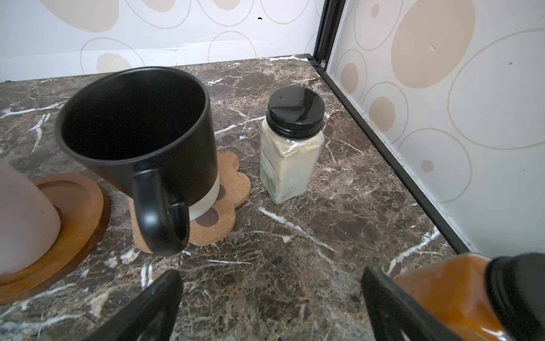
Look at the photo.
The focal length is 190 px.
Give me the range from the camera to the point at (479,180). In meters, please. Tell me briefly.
Maybe 0.226 m.
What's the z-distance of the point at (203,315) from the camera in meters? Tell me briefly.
I'd say 0.152 m.
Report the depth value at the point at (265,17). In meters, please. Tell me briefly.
The depth is 0.377 m.
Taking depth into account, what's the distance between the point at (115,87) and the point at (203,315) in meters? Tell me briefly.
Around 0.175 m.
